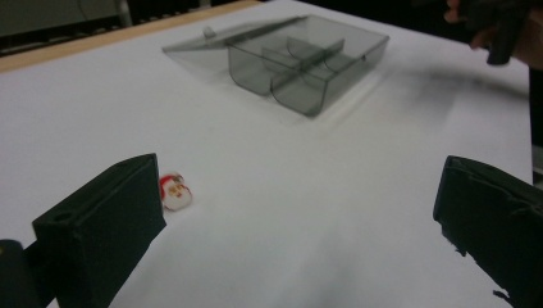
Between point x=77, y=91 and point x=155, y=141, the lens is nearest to point x=155, y=141.
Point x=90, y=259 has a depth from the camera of 58 millimeters.
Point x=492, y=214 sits 67 millimeters from the camera.
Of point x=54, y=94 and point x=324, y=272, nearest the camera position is point x=324, y=272.
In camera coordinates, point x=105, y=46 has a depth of 385 millimeters.
